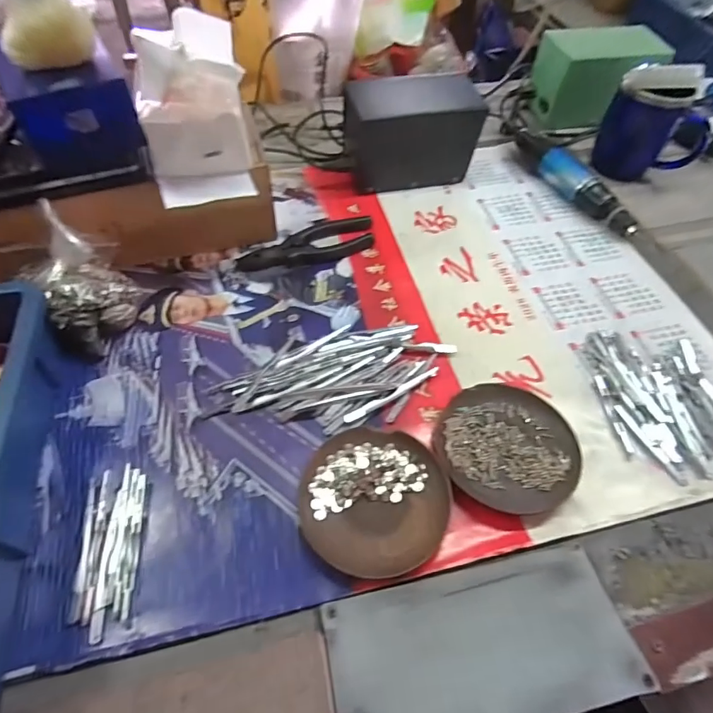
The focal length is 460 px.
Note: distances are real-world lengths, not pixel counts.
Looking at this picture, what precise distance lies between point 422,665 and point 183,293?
15.96 inches

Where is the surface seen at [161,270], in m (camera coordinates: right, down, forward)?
(-0.219, -0.097, 0.516)

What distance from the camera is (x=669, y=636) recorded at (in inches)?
12.10

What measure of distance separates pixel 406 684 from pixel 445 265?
40.3 centimetres

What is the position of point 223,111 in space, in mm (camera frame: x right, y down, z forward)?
(-119, -219, 410)

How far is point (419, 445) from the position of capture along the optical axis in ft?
1.253

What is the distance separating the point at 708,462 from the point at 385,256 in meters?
0.368

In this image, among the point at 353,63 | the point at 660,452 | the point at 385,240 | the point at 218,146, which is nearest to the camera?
the point at 660,452

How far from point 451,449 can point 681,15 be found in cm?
99.5

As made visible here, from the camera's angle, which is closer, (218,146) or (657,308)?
(218,146)

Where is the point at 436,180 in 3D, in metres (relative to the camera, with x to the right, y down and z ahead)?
(0.108, -0.236, 0.616)

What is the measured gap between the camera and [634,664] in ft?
0.971

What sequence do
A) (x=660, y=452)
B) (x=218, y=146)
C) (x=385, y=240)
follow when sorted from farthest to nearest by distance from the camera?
(x=385, y=240)
(x=218, y=146)
(x=660, y=452)

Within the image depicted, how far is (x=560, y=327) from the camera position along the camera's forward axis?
48.4cm

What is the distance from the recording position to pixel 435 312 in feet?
1.615

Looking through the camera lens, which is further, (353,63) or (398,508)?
(353,63)

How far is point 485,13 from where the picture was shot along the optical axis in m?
1.693

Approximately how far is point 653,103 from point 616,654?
2.031 feet

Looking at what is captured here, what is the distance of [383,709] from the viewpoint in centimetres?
28.2

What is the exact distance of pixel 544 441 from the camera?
1.285 feet

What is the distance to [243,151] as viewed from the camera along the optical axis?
445 mm

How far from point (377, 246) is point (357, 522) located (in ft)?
1.073

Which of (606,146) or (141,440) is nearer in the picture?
(141,440)
